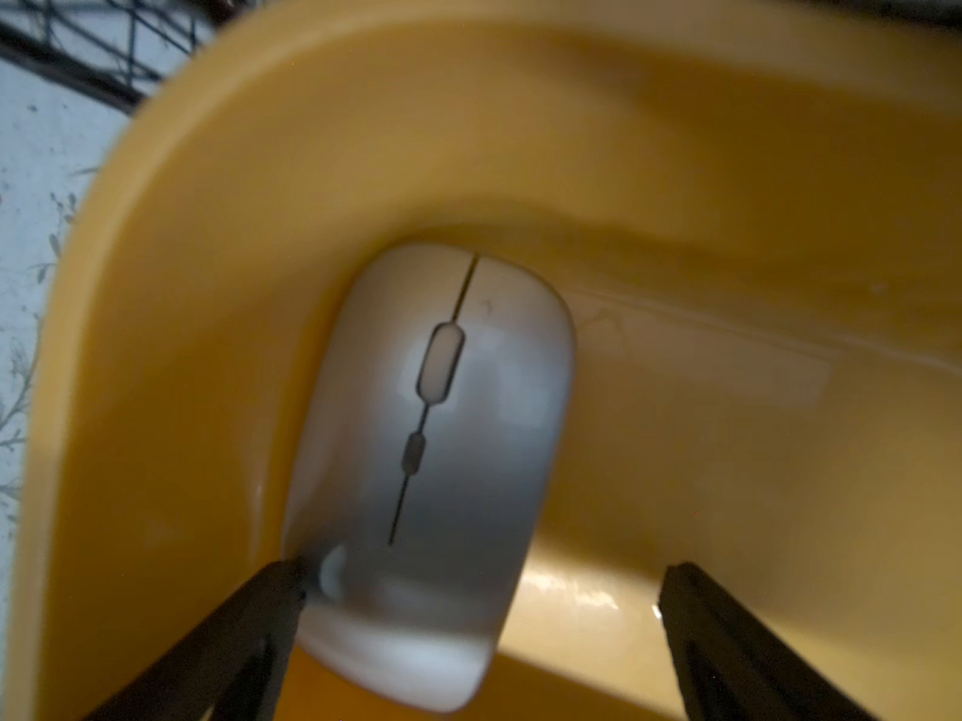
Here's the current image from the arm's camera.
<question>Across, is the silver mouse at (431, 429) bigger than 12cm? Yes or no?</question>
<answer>no</answer>
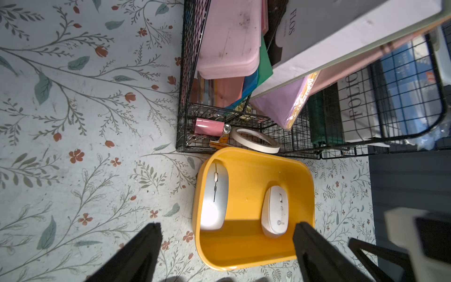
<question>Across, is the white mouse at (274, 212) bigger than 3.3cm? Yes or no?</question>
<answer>yes</answer>
